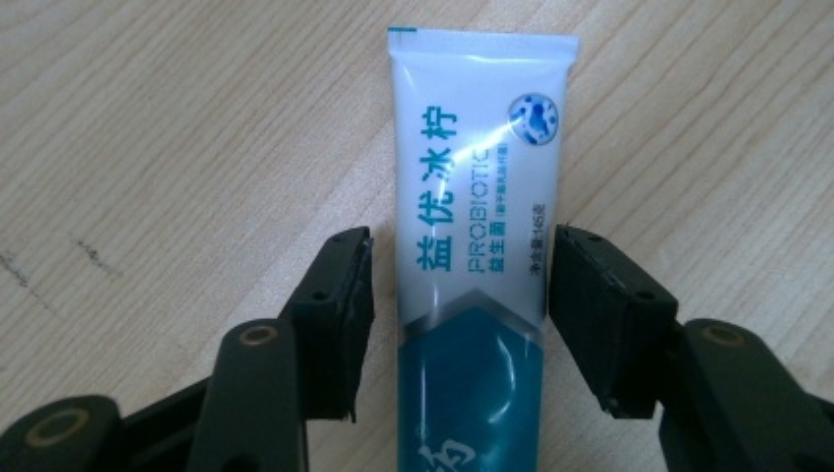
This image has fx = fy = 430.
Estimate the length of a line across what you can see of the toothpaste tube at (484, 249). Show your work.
Real size ≈ 3.0 cm
Endpoints: (396, 249), (545, 249)
Apparent size = 545 - 396 = 149 px
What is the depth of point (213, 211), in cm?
11.9
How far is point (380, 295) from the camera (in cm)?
11.8
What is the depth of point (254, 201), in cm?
11.8
